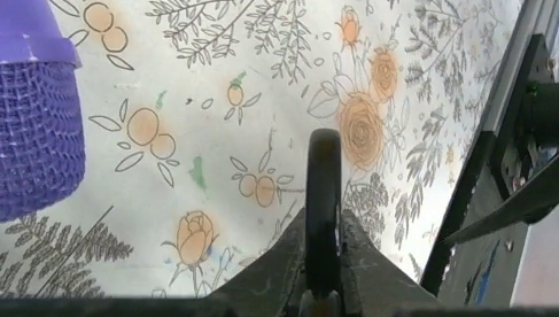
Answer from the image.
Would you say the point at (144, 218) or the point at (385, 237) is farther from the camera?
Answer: Farther: the point at (385, 237)
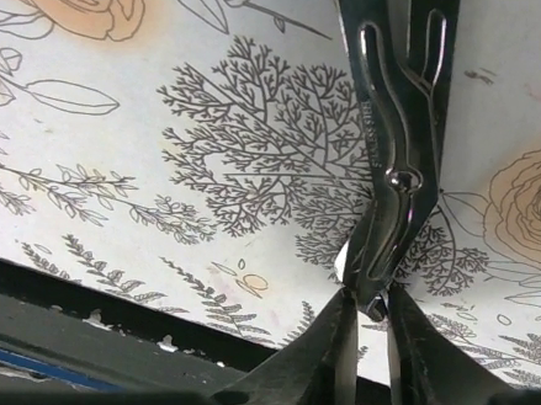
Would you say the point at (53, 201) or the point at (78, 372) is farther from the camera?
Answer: Farther: the point at (78, 372)
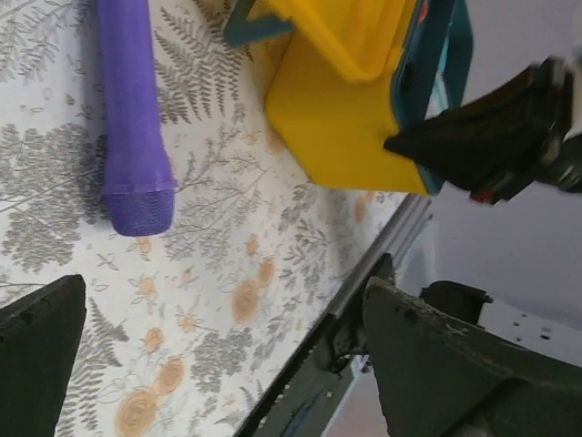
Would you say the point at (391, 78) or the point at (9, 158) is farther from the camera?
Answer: Farther: the point at (391, 78)
